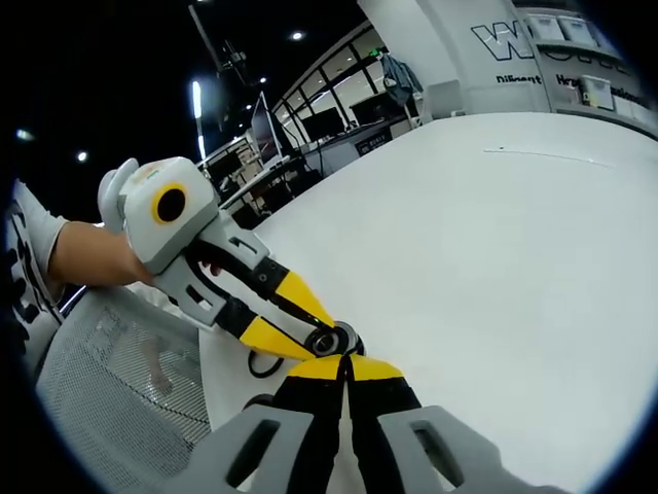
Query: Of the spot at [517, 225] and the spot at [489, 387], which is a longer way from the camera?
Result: The more distant is the spot at [517, 225].
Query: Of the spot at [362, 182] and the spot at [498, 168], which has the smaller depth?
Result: The spot at [498, 168], by the look of it.
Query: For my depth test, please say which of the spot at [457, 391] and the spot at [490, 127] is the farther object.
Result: The spot at [490, 127] is more distant.
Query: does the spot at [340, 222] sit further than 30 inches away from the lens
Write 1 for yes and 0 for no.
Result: 0
